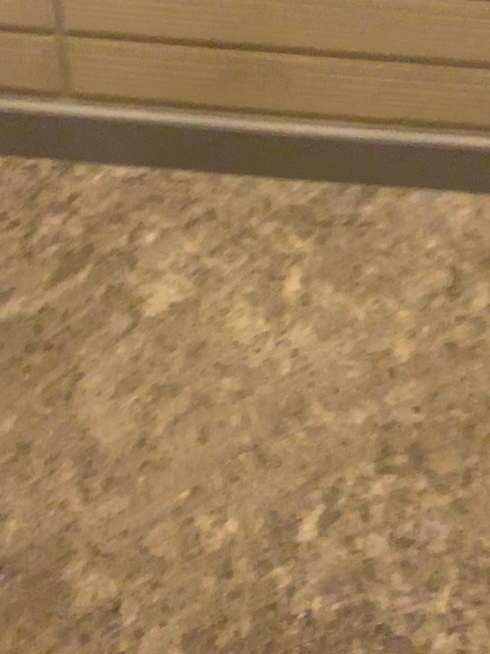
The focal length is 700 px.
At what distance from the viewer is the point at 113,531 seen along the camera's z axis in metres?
2.05

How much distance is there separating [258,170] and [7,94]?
1316mm

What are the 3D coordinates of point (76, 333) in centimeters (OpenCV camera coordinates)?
(-65, 2, 271)

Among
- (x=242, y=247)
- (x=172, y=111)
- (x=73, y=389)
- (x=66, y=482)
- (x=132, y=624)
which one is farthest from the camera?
(x=172, y=111)

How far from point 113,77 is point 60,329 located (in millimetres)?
1407

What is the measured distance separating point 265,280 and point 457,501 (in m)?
1.26

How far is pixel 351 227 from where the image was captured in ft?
11.2

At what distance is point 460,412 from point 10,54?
2650 millimetres

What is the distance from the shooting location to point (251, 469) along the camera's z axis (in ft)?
7.38

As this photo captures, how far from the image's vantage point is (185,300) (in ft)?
9.52

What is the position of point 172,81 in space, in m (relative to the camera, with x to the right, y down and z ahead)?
(-0.35, -1.20, 3.39)

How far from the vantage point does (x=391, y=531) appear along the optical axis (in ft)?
6.88

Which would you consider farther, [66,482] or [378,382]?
[378,382]

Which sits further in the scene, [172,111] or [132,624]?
[172,111]

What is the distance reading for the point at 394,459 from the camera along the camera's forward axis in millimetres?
2313

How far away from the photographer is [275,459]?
229 cm

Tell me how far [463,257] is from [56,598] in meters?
2.30

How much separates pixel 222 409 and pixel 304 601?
733 mm

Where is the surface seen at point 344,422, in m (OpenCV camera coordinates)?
(0.34, 0.33, 2.43)

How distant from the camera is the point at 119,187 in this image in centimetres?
356

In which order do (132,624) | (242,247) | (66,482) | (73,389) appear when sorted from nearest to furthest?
(132,624)
(66,482)
(73,389)
(242,247)

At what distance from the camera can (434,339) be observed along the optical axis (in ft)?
9.15
